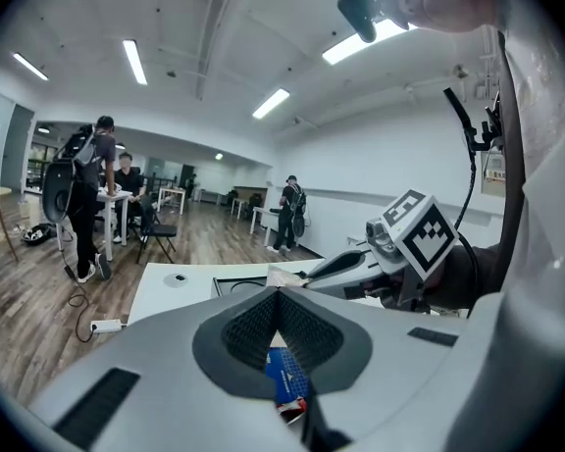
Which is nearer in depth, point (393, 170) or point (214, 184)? point (393, 170)
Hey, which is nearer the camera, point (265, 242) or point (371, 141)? point (371, 141)
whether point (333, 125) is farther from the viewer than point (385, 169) yes
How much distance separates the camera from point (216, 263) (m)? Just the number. 1.93
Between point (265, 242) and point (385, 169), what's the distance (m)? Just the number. 2.65
